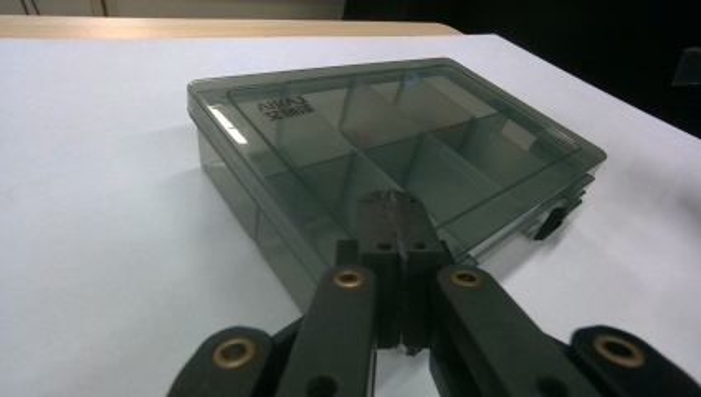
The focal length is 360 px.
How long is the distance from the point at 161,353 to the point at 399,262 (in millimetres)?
92

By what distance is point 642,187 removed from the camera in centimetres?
29.3

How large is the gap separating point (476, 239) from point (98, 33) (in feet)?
1.180

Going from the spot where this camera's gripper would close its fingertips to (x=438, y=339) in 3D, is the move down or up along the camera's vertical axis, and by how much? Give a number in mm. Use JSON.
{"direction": "down", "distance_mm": 22}

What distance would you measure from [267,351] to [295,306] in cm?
8.6

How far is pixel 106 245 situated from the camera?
0.142 metres

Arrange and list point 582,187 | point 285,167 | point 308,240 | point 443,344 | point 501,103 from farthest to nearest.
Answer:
point 501,103 → point 582,187 → point 285,167 → point 308,240 → point 443,344

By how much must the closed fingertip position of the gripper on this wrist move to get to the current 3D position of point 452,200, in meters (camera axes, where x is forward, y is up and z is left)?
(0.039, 0.006, -0.033)

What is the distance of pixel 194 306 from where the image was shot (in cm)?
13.3

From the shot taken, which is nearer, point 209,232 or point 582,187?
point 209,232

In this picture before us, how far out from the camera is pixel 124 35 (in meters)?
0.321

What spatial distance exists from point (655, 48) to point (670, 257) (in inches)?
30.02

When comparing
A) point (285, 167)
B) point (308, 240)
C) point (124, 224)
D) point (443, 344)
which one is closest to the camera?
point (443, 344)

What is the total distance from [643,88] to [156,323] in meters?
1.004

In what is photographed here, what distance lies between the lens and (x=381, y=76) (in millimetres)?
229

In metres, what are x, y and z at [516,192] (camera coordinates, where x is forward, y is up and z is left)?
(0.167, 0.003, -0.078)

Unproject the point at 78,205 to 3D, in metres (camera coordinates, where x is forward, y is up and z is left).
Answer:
(0.152, -0.003, 0.116)

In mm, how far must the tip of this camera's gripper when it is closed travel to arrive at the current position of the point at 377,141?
72

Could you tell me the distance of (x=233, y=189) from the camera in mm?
159

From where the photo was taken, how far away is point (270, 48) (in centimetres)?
31.6

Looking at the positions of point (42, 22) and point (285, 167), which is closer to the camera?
point (285, 167)

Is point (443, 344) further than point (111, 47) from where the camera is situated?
No

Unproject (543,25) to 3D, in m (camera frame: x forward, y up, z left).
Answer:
(0.926, 0.450, -0.505)

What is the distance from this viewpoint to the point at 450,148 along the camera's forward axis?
18.7 cm

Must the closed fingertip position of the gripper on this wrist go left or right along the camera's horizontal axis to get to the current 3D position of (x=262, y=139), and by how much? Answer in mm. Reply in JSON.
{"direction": "left", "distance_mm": 46}

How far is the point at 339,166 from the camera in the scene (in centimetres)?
14.9

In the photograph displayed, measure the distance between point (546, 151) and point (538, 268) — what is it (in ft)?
0.224
